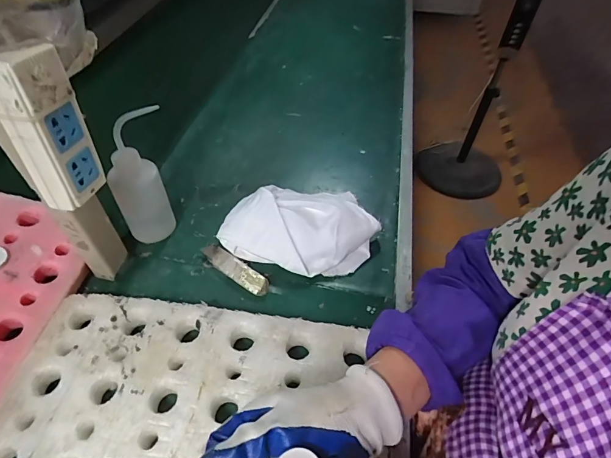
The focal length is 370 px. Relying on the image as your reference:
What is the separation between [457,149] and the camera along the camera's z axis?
6.124ft

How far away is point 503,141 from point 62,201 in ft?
7.377

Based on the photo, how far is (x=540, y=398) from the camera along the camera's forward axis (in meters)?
0.247

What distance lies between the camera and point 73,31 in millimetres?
319

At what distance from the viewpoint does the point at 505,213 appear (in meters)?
1.750

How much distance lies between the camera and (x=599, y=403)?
21.9 cm

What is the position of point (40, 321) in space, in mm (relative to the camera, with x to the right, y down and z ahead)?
(-291, 102, 404)

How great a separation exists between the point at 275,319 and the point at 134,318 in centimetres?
16.2

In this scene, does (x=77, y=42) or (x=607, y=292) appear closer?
(x=607, y=292)

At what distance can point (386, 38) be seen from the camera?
1.051m

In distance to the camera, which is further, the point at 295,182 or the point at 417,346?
the point at 295,182

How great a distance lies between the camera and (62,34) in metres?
0.307

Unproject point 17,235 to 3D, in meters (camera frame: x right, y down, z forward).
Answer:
(-0.358, 0.008, 0.459)

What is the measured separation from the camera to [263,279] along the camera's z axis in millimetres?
478

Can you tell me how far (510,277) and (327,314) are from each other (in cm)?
21.4

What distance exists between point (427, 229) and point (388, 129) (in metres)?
1.007

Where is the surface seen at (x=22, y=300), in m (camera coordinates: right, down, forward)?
(-0.318, 0.080, 0.413)

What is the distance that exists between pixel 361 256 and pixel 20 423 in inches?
16.18

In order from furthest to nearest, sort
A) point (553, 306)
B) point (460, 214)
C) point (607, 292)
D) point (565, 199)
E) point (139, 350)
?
1. point (460, 214)
2. point (139, 350)
3. point (565, 199)
4. point (553, 306)
5. point (607, 292)

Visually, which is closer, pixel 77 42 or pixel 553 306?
pixel 553 306

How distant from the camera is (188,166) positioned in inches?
25.00

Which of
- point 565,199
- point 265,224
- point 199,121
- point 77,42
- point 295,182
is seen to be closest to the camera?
point 565,199
